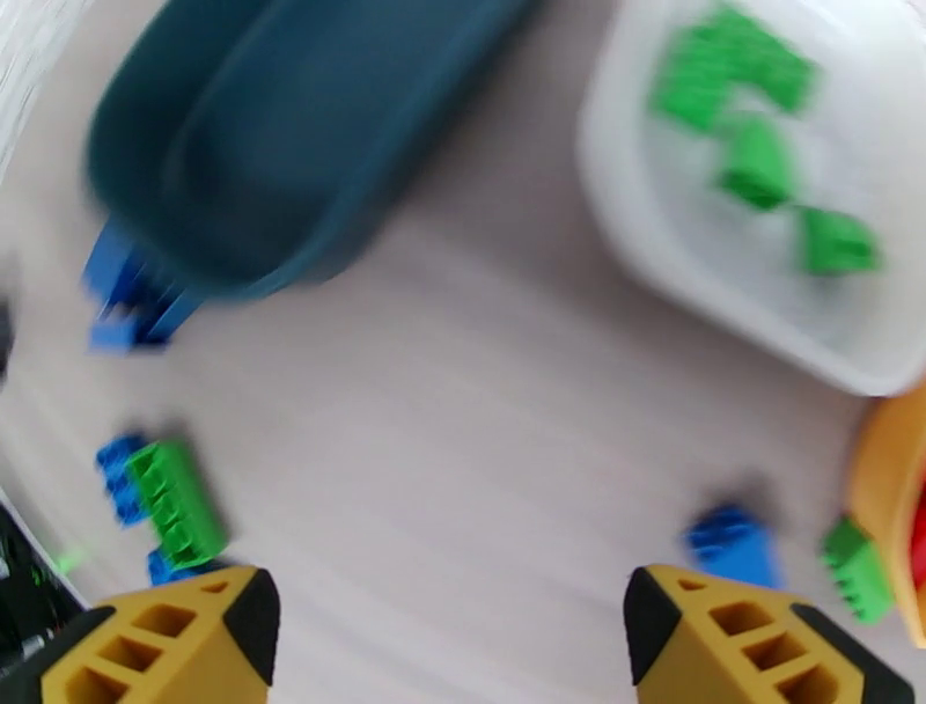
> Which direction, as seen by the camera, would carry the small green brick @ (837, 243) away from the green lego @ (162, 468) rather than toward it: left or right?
right
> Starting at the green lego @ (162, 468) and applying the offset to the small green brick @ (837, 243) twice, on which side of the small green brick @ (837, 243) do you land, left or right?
right
